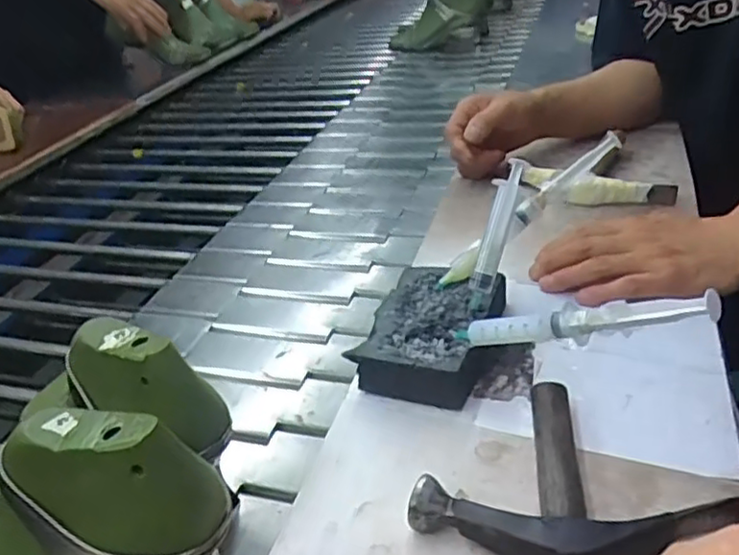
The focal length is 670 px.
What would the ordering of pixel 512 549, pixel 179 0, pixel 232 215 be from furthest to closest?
1. pixel 179 0
2. pixel 232 215
3. pixel 512 549

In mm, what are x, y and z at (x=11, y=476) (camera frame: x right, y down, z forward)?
(-198, 110, 369)

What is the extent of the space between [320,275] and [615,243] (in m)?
0.321

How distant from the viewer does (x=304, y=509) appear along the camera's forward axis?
39.5 centimetres

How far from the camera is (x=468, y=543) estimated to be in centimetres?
35.7

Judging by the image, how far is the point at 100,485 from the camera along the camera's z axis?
0.349 m

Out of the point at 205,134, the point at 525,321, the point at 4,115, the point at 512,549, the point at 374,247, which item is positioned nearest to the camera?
the point at 512,549

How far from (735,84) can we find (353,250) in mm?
426

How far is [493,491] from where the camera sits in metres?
0.387

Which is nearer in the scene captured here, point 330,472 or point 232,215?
point 330,472

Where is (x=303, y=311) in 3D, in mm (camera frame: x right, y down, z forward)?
(-67, 35, 676)

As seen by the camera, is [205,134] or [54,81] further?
[54,81]

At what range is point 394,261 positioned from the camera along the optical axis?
73.3cm

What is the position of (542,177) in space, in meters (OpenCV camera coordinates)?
(0.186, -0.108, 0.715)

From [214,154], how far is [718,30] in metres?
0.767

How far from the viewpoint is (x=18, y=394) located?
2.016ft

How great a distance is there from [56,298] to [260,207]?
0.279 meters

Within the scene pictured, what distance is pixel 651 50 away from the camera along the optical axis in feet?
2.652

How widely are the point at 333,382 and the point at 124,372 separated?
0.199 meters

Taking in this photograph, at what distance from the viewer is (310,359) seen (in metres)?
0.593

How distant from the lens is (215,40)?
171.4cm

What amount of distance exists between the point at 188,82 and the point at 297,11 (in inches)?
36.35

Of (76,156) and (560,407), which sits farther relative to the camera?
(76,156)
